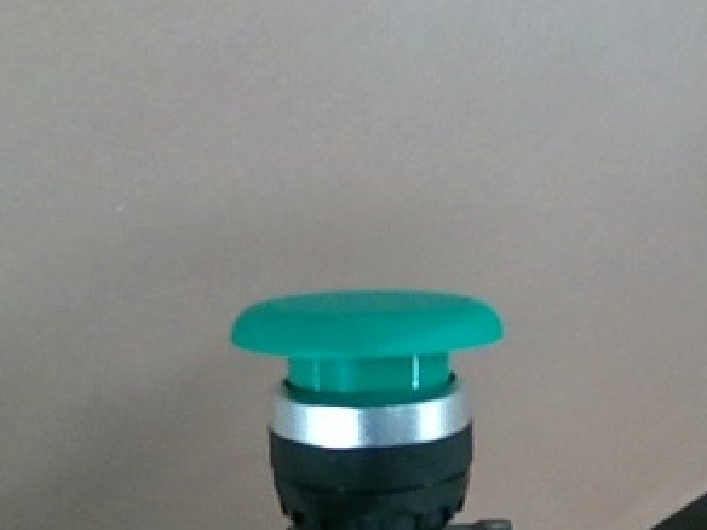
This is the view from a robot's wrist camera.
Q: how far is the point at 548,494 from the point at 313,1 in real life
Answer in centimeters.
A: Approx. 22.8 centimeters.
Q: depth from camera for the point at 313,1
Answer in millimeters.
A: Approx. 365 millimeters.
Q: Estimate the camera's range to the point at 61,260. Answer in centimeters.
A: Approx. 38.7 centimeters.
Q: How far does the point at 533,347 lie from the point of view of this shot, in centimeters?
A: Approx. 38.9 centimeters.
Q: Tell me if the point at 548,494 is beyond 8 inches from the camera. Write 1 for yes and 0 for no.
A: 1
